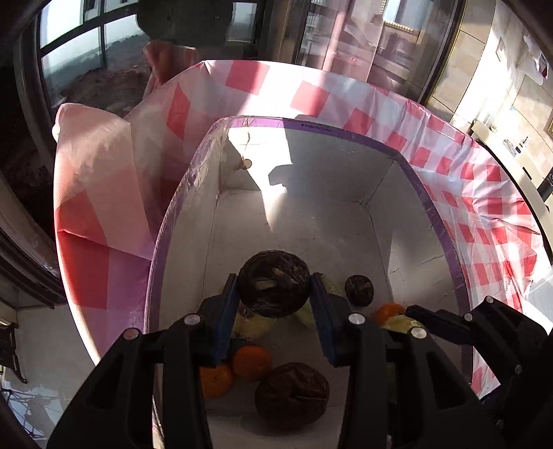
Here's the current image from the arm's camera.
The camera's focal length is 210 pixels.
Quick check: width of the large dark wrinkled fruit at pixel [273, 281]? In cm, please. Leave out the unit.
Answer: 3.8
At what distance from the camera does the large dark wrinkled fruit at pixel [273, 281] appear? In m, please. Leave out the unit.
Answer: 0.105
